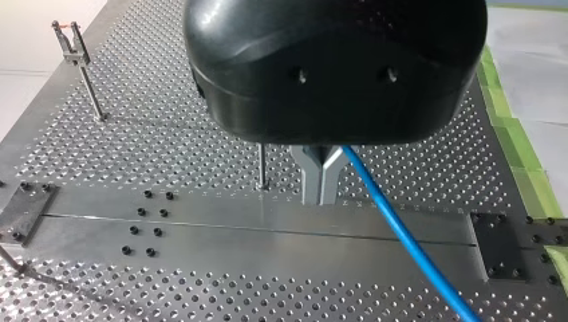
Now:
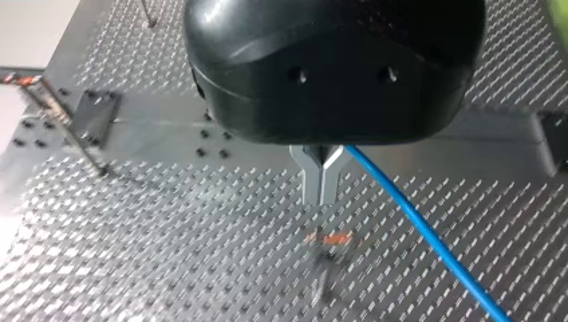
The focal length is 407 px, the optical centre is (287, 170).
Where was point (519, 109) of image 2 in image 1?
[453, 210]
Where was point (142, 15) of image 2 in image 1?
[94, 110]
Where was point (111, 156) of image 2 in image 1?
[35, 252]
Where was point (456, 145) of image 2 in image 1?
[390, 246]
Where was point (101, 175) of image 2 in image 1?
[19, 273]
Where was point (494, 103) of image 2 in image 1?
[430, 204]
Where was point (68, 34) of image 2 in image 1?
[18, 125]
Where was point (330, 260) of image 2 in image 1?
out of view
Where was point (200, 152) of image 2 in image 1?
[127, 249]
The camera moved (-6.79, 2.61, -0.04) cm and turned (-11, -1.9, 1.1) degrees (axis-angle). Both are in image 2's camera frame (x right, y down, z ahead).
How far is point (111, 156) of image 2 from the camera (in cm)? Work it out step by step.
Same point in image 1: (35, 252)
Lens distortion: small
With the camera's turn undone = (35, 252) rotated by (11, 1.9, -1.1) degrees = (59, 176)
Disparity in x = 59 − 111 = -52 px
Pixels from centre = 59 − 287 = -228 px
Depth = (focal length × move right − pixels from centre × move ahead) / disparity = (407 × (-6.79) − (-228) × (-0.04)) / (-52) = (-2763.53 − 9.12) / (-52) = -2772.65 / (-52) = 53.3 cm
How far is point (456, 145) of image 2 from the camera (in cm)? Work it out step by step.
Same point in image 1: (390, 246)
Lens distortion: small
With the camera's turn undone = (390, 246) rotated by (11, 1.9, -1.1) degrees = (403, 165)
Disparity in x = 403 − 456 = -53 px
Pixels from centre = 403 − 287 = 116 px
Depth = (focal length × move right − pixels from centre × move ahead) / disparity = (407 × (-6.79) − 116 × (-0.04)) / (-53) = (-2763.53 − (-4.64)) / (-53) = -2758.89 / (-53) = 52.1 cm
